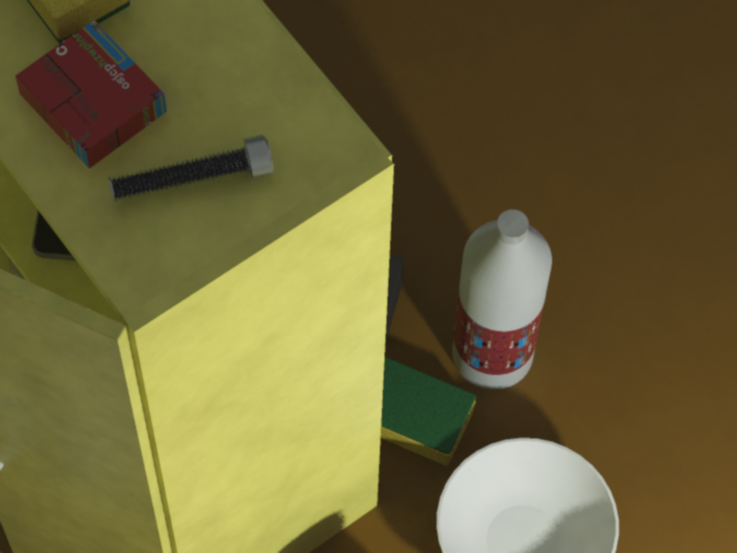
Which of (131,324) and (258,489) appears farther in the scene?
(258,489)

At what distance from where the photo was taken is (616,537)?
232.3cm

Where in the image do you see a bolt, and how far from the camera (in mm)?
[211,167], 1682 mm

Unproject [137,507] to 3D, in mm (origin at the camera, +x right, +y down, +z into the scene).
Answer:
(-201, 201, 1990)

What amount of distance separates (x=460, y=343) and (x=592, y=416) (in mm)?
169

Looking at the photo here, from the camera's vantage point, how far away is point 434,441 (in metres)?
2.386

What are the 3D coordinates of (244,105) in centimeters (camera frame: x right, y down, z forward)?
(-9.4, -12.9, 172.8)

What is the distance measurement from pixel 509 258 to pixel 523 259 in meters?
0.015

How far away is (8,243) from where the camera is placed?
1953mm

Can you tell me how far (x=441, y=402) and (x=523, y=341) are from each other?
117 mm

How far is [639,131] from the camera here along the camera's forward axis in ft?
8.504

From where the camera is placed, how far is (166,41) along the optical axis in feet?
5.745

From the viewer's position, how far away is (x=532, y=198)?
255.4cm

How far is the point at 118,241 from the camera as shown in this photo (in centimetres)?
167.8

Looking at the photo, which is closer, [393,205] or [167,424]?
[167,424]

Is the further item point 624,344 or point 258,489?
point 624,344

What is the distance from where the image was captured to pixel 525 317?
7.537 ft

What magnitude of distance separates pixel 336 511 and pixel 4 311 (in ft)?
2.292

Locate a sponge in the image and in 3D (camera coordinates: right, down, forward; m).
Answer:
[423,412], at (0.058, 0.143, 2.400)
